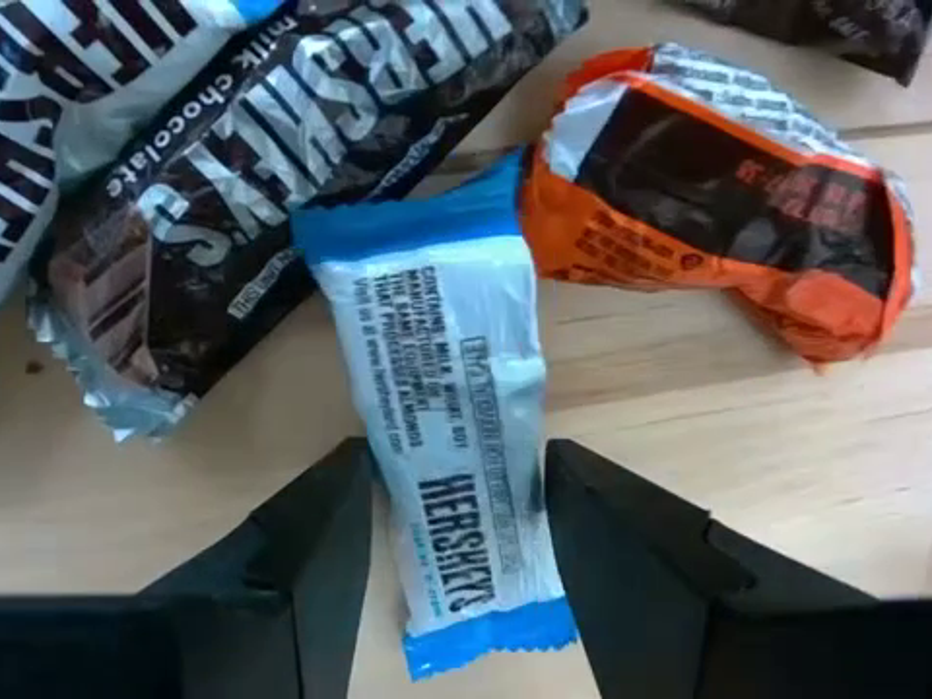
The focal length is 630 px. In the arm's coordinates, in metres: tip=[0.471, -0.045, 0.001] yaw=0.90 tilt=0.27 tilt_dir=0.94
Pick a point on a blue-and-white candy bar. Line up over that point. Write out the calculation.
Blue-and-white candy bar: at (447, 416)
Spot straight below the gripper: (461, 465)
Gap right in the image ~ -0.007 m
Gap up in the image ~ 0.015 m
Image right, in the arm's axes = (cos(yaw), sin(yaw)) = (cos(0.90), sin(0.90)) = (0.622, 0.783)
Image up, in the arm's axes = (-sin(yaw), cos(yaw)) = (-0.783, 0.622)
Move = gap right * image right + gap up * image up = -0.007 * (0.622, 0.783) + 0.015 * (-0.783, 0.622) = (-0.016, 0.004) m
New position = tip + move = (0.471, -0.045) + (-0.016, 0.004) = (0.455, -0.041) m
Length of the move = sqrt((-0.016)**2 + 0.004**2) = 0.016 m
Lined up before the move (within 0.02 m)? 0.016 < 0.02, so yes
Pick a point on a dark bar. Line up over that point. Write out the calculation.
Dark bar: at (214, 185)
Spot straight below the gripper: (461, 465)
Gap right in the image ~ -0.037 m
Gap up in the image ~ 0.048 m
Image right, in the arm's axes = (cos(yaw), sin(yaw)) = (cos(0.90), sin(0.90)) = (0.622, 0.783)
Image up, in the arm's axes = (-sin(yaw), cos(yaw)) = (-0.783, 0.622)
Move = gap right * image right + gap up * image up = -0.037 * (0.622, 0.783) + 0.048 * (-0.783, 0.622) = (-0.061, 0.001) m
New position = tip + move = (0.471, -0.045) + (-0.061, 0.001) = (0.410, -0.044) m
Length of the move = sqrt((-0.061)**2 + 0.001**2) = 0.061 m
Lined up before the move (within 0.02 m)? 0.061 >= 0.02, so no
